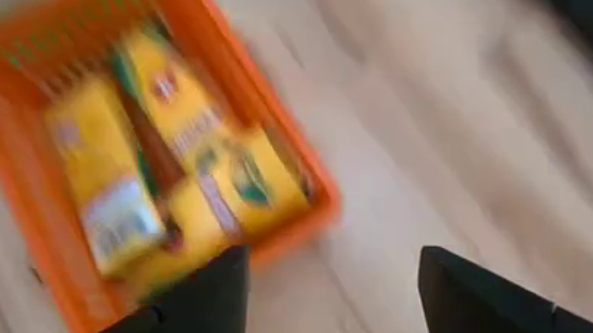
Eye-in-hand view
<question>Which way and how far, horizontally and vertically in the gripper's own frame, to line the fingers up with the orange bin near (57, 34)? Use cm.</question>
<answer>left: 12.1, then up: 4.3</answer>
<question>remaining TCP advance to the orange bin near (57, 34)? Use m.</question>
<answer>0.139</answer>
